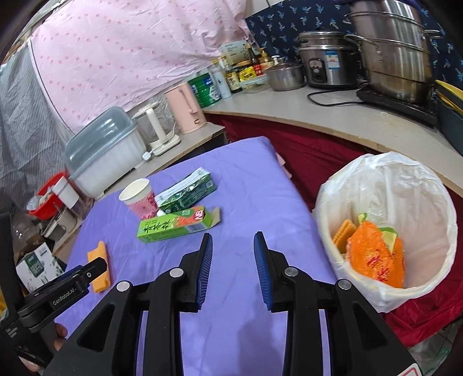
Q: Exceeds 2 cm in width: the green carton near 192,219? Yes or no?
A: Yes.
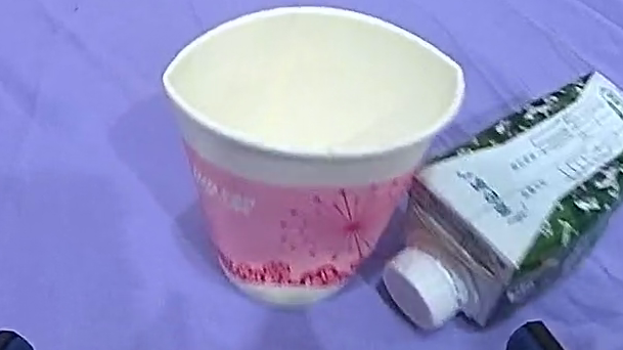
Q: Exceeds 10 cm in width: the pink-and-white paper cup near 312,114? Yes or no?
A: No.
